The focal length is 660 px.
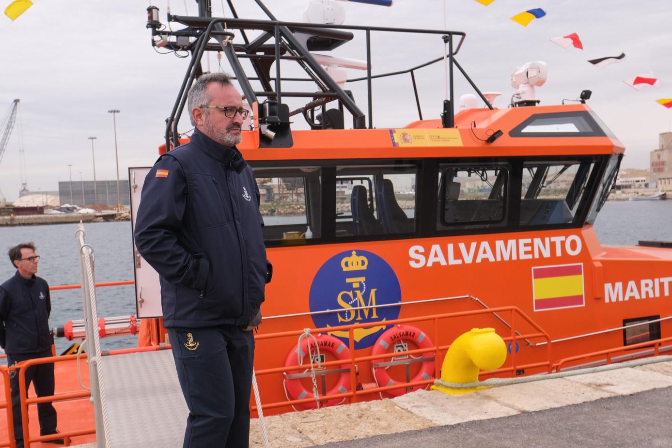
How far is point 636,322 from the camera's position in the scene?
302 inches

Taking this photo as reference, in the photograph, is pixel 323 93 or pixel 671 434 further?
pixel 323 93

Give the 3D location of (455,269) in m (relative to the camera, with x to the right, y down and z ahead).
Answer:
(1.22, 0.47, 6.75)

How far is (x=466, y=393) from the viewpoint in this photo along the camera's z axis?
5.19 metres

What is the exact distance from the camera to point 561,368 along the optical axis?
7.24 m

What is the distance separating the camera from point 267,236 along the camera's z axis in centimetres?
612

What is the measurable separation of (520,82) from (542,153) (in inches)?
42.3

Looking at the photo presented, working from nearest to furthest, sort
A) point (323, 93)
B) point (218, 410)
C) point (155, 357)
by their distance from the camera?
point (218, 410) < point (155, 357) < point (323, 93)

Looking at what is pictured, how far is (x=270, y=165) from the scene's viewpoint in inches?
234

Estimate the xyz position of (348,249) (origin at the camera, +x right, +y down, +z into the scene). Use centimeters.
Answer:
(12, 24, 634)

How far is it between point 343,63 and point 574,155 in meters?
2.76

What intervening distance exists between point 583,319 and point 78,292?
32.4m

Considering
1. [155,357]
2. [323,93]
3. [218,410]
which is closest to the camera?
[218,410]

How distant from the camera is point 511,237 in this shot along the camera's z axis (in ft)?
22.9

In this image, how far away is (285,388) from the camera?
6.07m

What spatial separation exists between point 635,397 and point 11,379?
5.33m

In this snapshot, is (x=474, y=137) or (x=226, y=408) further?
(x=474, y=137)

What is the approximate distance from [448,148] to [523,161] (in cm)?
95

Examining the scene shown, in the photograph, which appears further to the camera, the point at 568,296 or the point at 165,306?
the point at 568,296

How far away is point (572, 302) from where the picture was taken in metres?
7.29

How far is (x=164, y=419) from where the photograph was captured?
3.85 m

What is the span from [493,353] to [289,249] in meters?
2.14

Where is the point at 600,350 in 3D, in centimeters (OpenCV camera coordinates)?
(298, 143, 742)
